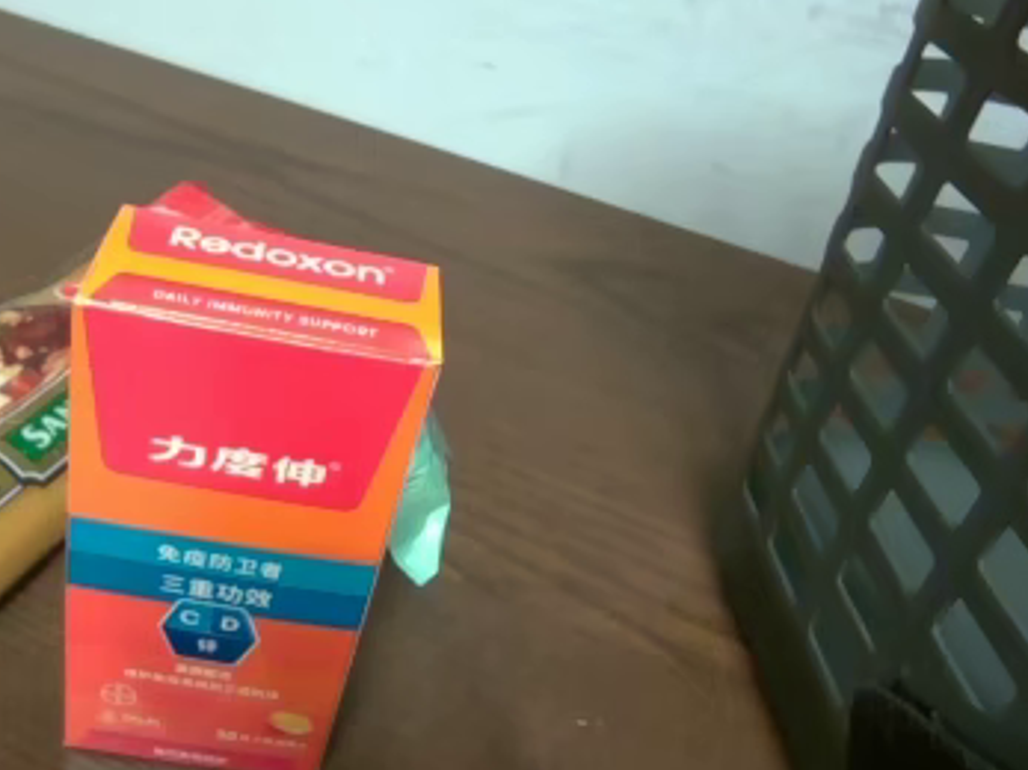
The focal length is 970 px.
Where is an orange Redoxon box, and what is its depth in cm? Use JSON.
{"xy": [256, 353], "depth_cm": 17.7}
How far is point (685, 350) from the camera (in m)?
0.487
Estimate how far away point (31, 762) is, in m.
0.252
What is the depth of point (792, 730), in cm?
30.6
